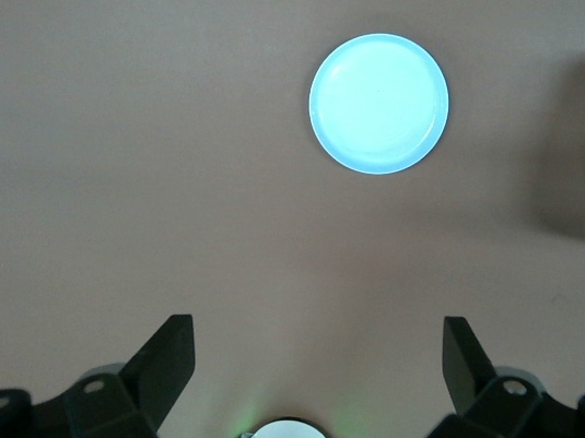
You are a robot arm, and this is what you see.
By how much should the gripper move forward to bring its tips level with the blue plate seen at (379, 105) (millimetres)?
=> About 425 mm.
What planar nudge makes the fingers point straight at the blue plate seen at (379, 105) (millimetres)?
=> Right: 58 mm, then up: 128 mm.
